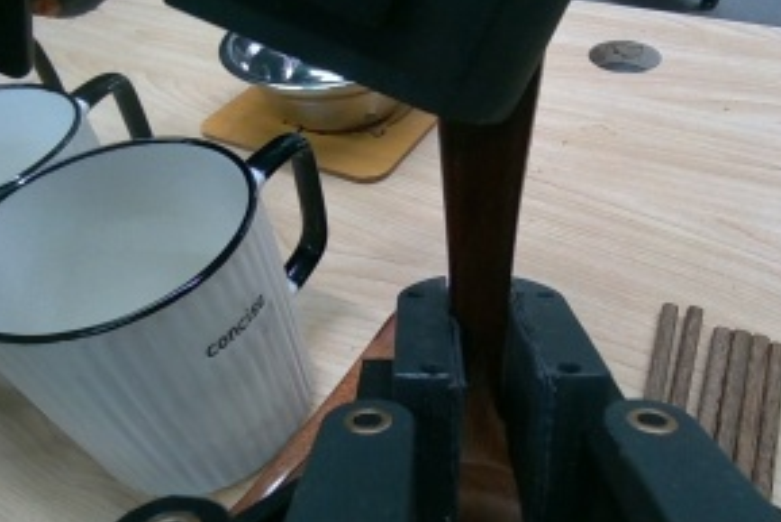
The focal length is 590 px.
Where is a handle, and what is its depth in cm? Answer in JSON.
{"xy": [290, 147], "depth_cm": 21.6}
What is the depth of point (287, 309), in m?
0.198
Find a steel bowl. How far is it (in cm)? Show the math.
Location: (320, 101)
Edge pixels: (223, 61), (375, 124)
Size in the image = sqrt((375 - 223)^2 + (124 - 61)^2) = 165 px
Physical size: about 9.4 cm
Depth = focal length * physical size / size in the image = 590 * 9.4 / 165 = 33.6 cm
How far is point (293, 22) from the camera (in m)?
0.061
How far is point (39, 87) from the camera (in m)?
0.227
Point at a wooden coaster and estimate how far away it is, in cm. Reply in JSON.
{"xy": [358, 155], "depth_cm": 34.4}
